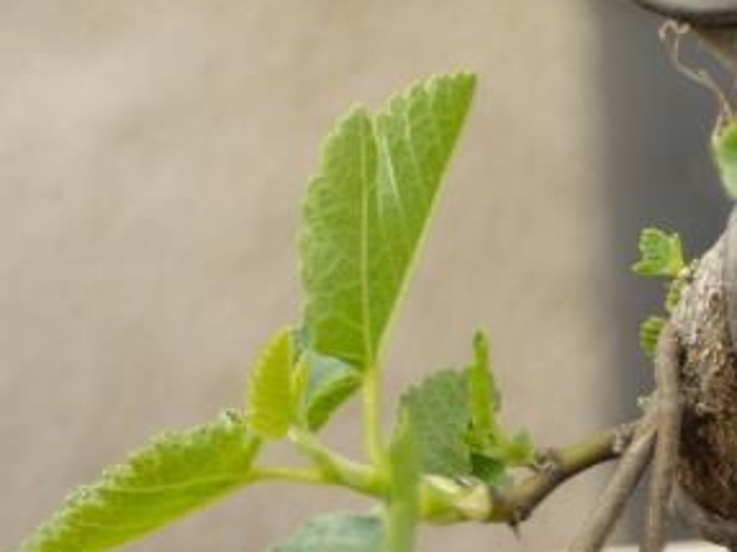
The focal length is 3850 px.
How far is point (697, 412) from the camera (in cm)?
40.5
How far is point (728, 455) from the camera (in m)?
0.406
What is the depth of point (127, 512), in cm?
38.0
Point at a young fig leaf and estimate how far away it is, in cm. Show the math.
Position in the image: (376, 214)
Opposite edges: (322, 355), (427, 80)
Apparent span = sqrt((427 - 322)**2 + (355 - 80)**2) = 294 px
True span ~ 2.9 cm
Distance = focal length * true span / apparent span = 3850 * 2.9 / 294 = 38.0 cm
